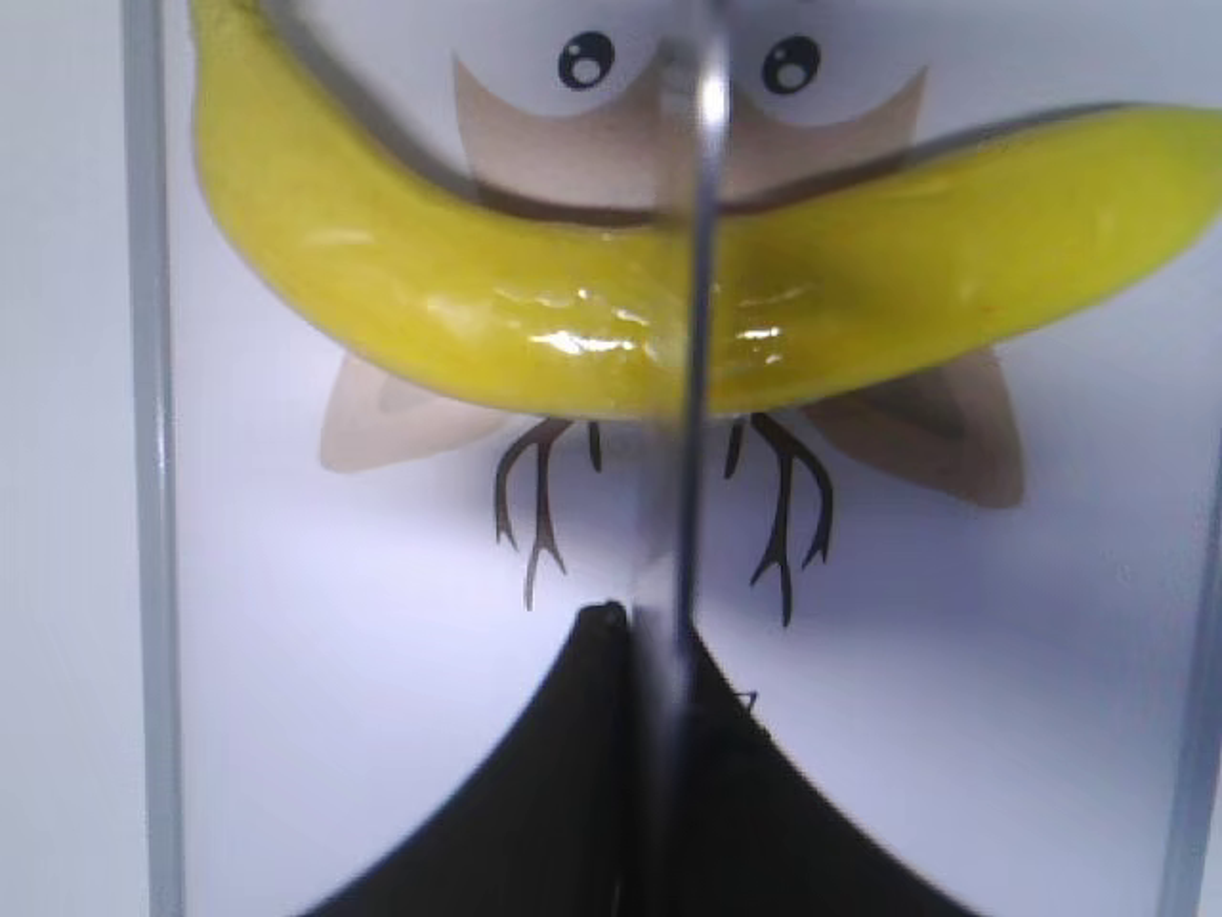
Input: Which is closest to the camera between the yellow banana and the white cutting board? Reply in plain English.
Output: The nearer to the camera, of the yellow banana and the white cutting board, is the yellow banana.
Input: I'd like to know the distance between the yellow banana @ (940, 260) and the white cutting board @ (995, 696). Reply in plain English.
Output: As the crow flies, the yellow banana @ (940, 260) to the white cutting board @ (995, 696) is 97 millimeters.
